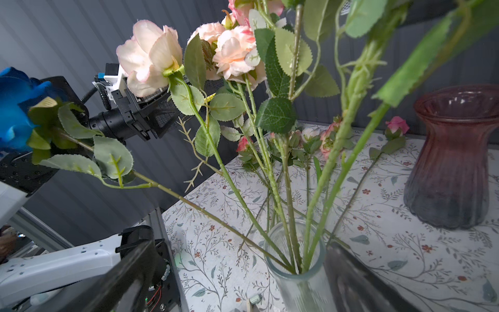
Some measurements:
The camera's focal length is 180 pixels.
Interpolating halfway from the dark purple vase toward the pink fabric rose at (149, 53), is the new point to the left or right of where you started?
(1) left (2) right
(1)
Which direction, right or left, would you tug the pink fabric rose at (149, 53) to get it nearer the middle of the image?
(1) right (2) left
(1)
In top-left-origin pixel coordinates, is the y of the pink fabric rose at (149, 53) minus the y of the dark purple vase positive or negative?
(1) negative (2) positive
(1)
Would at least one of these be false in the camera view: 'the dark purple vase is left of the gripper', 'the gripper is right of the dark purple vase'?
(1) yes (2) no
(1)
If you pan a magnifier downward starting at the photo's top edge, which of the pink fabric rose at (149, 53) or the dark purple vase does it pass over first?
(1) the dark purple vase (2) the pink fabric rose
(2)
